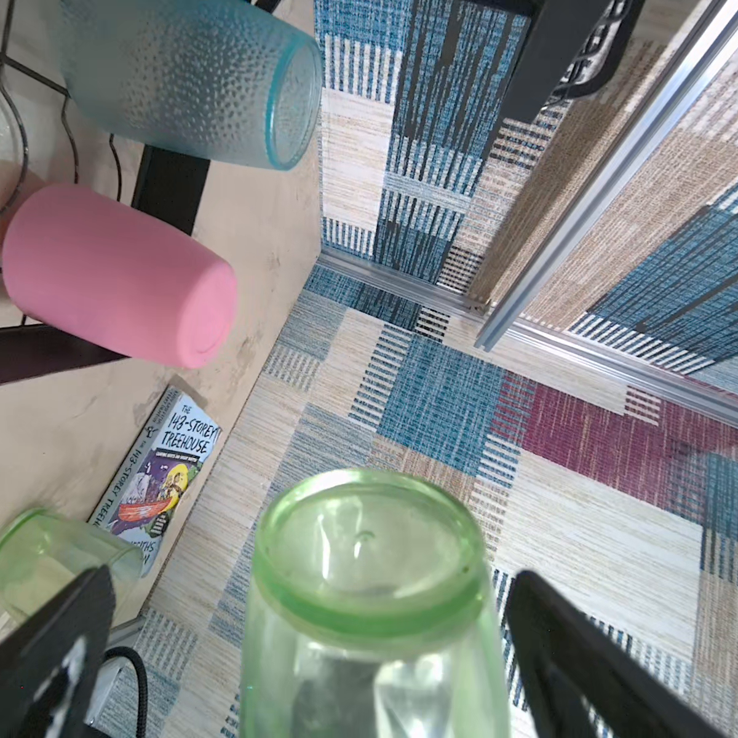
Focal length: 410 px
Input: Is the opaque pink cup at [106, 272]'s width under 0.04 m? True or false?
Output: False
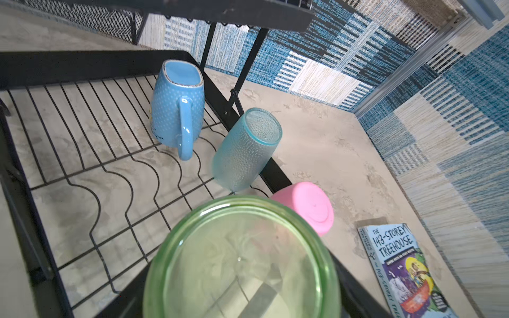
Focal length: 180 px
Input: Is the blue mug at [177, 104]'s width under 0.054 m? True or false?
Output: False
